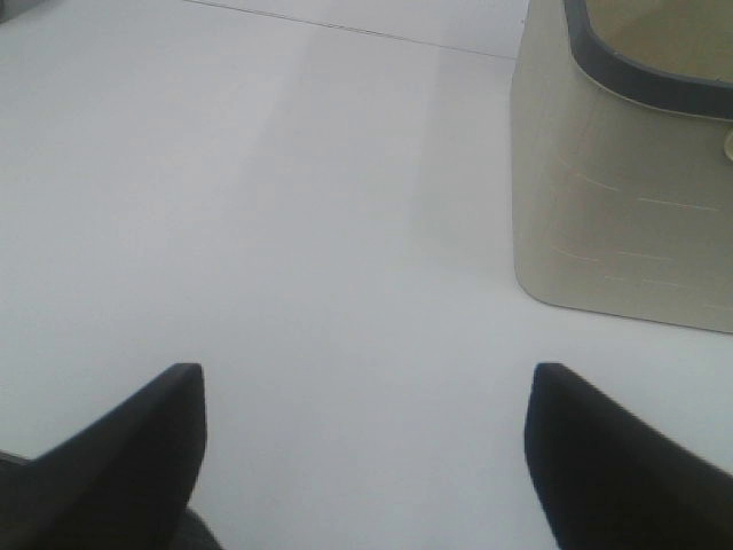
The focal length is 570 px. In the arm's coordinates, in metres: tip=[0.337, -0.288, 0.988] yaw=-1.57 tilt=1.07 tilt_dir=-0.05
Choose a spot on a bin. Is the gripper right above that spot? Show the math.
Bin: at (619, 206)
Where the gripper would land: below the picture
Offset right in the picture: about 0.175 m
Offset up in the picture: about 0.201 m
Picture right, in the arm's axes = (cos(yaw), sin(yaw)) = (cos(-1.57), sin(-1.57)) = (0.001, -1.000)
Picture up, in the arm's axes = (-sin(yaw), cos(yaw)) = (1.000, 0.001)
Move = offset right * picture right + offset up * picture up = 0.175 * (0.001, -1.000) + 0.201 * (1.000, 0.001) = (0.201, -0.175) m
Goal = tip + move = (0.337, -0.288) + (0.201, -0.175) = (0.538, -0.463) m
Distance to move = sqrt(0.201^2 + (-0.175)^2) = 0.267 m
Lined up (within 0.02 m)? 0.267 >= 0.02, so no
